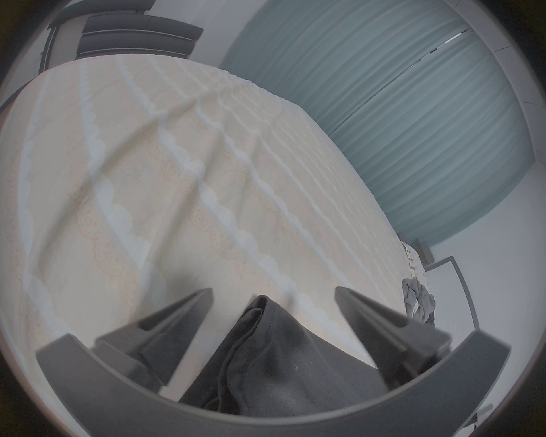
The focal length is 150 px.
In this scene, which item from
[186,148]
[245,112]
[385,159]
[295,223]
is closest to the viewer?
[186,148]

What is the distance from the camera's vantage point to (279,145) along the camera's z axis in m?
0.275

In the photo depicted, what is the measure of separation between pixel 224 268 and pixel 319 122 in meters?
1.556

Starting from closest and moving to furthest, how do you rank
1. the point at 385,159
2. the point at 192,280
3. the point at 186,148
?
the point at 192,280, the point at 186,148, the point at 385,159

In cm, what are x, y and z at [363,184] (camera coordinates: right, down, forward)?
(54.6, -20.5, 79.6)

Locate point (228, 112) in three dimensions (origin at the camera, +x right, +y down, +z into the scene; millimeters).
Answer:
(-80, -190, 223)

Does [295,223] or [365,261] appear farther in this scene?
[365,261]

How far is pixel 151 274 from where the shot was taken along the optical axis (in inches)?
2.82

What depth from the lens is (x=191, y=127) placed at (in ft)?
0.492

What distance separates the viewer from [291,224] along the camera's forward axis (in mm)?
182

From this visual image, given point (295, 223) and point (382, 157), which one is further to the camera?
point (382, 157)

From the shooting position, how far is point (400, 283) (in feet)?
1.498

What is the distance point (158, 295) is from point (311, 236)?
7.03 inches

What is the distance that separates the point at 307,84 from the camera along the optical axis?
1.084 metres

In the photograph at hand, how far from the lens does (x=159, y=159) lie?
4.25 inches

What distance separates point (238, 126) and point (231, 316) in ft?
0.836

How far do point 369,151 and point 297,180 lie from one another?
4.554 ft

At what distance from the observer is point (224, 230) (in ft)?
0.397

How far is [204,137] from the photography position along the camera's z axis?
154mm

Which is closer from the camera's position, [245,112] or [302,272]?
[302,272]

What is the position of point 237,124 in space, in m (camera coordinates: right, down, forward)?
(-0.059, -0.159, 0.219)

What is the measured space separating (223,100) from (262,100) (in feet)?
0.790

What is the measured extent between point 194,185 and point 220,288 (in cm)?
8.8
